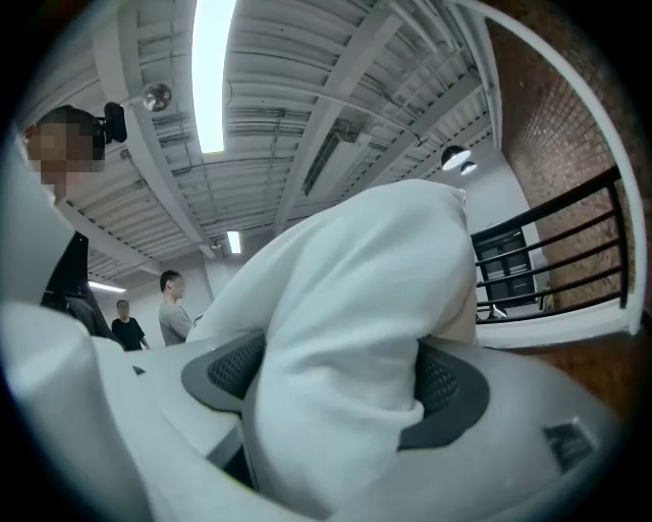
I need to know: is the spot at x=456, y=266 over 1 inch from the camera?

Yes.

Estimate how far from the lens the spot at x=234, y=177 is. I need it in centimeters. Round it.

About 204 centimeters.

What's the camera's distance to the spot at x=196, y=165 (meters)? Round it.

Roughly 1.46 meters.

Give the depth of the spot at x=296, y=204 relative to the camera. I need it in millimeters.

About 3776 millimeters from the camera.

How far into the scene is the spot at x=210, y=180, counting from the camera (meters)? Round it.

It's 1.83 meters away.

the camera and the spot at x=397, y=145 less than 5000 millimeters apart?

Yes.

